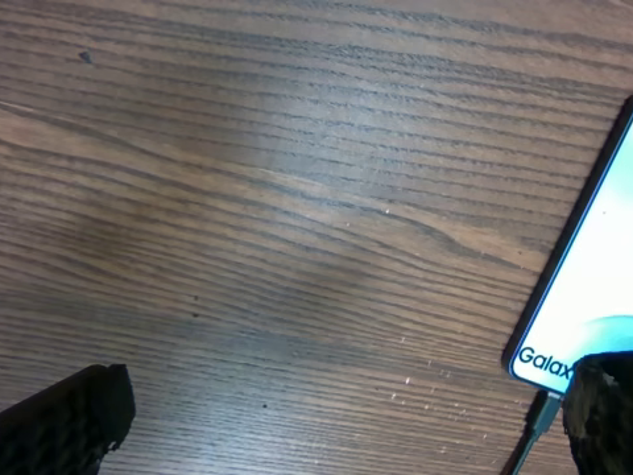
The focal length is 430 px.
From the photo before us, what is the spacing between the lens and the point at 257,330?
7.90 inches

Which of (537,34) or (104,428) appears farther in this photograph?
(537,34)

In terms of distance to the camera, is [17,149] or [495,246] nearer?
[17,149]

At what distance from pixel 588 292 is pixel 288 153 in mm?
169

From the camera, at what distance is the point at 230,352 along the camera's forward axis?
200mm

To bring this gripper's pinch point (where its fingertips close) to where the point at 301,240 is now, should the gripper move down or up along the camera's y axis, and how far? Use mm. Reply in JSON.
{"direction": "up", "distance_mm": 32}

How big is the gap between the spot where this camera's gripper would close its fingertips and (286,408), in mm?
126

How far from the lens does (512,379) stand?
22.8 centimetres

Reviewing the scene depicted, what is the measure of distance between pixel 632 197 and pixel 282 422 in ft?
0.686

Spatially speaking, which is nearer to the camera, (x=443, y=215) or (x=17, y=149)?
(x=17, y=149)

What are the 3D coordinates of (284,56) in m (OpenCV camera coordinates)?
(-0.014, -0.077, 0.182)

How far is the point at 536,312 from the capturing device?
0.215 metres

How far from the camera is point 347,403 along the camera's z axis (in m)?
0.215

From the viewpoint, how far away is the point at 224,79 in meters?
0.180

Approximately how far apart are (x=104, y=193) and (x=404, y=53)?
0.142 meters

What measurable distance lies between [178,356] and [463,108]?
0.174 m

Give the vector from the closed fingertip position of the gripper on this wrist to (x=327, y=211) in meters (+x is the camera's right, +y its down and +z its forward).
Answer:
(0.003, -0.046, 0.101)

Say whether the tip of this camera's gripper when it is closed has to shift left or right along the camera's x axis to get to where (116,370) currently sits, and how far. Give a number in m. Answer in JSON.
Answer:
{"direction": "left", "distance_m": 0.043}

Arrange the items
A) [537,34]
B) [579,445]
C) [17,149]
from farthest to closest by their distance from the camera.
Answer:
1. [537,34]
2. [17,149]
3. [579,445]

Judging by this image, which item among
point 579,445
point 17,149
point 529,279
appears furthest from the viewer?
point 529,279

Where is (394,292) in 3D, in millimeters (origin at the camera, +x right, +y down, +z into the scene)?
(38, 27, 208)

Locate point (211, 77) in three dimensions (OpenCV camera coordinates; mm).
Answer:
(-43, -67, 179)

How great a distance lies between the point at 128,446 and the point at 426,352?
150 mm

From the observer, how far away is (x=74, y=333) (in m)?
0.188

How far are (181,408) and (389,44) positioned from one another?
19.1cm

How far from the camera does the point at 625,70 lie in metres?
0.208

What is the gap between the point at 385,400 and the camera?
0.715 ft
